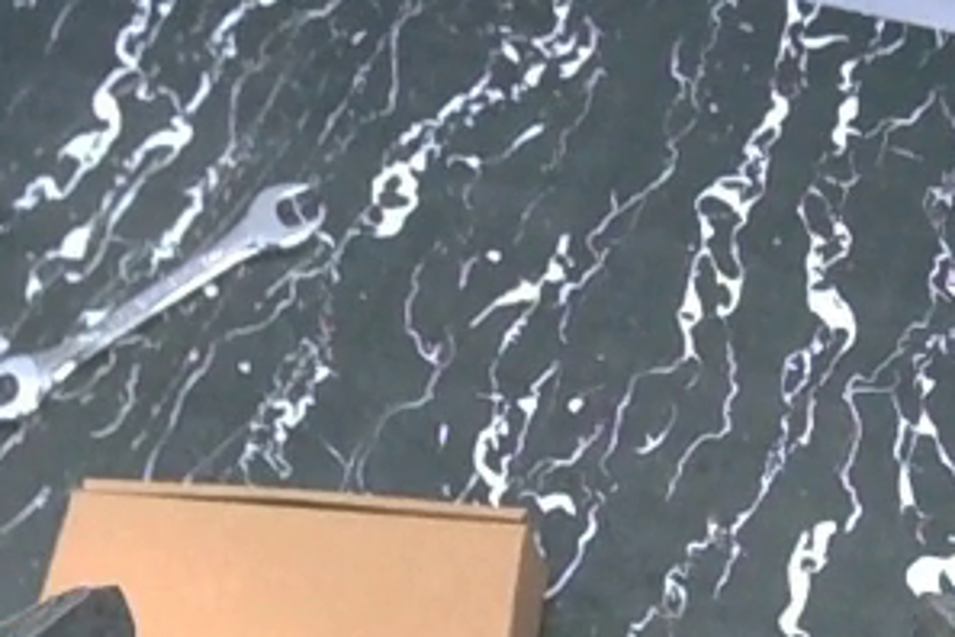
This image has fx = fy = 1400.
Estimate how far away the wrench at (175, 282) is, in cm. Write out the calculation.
Physical span ≈ 16.9 cm
Edge pixels: (3, 390), (309, 200)
Apparent span = sqrt((309 - 3)^2 + (390 - 200)^2) = 360 px
Distance from the camera = focal length * physical span / apparent span = 1400 * 16.9 / 360 = 65.7 cm
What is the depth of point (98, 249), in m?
0.683
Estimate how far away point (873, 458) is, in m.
0.590
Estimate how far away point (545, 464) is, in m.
0.605
